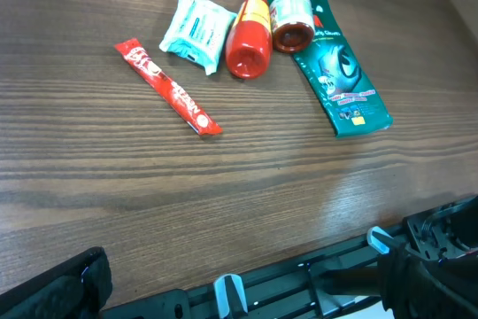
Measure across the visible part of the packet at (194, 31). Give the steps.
Actual size ≈ 6.6 cm
Edge pixels: (172, 22), (222, 44)
Size in the image = sqrt((222 - 172)^2 + (44 - 22)^2) = 55 px
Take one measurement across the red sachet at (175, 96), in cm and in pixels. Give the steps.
Actual size ≈ 14.6 cm
Edge pixels: (124, 42), (211, 134)
Size in the image = sqrt((211 - 124)^2 + (134 - 42)^2) = 127 px
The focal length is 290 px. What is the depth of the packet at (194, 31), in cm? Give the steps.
Distance from the camera = focal length * actual size / size in the image = 290 * 6.6 / 55 = 34.8 cm
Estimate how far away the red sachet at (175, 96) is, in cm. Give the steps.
Distance from the camera = focal length * actual size / size in the image = 290 * 14.6 / 127 = 33.3 cm
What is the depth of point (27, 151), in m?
0.26
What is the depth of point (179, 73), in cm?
36.2
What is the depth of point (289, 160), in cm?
37.6
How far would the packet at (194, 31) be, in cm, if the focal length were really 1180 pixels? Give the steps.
Distance from the camera = focal length * actual size / size in the image = 1180 * 6.6 / 55 = 141.6 cm
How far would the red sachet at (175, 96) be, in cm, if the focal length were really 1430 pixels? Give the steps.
Distance from the camera = focal length * actual size / size in the image = 1430 * 14.6 / 127 = 164.4 cm
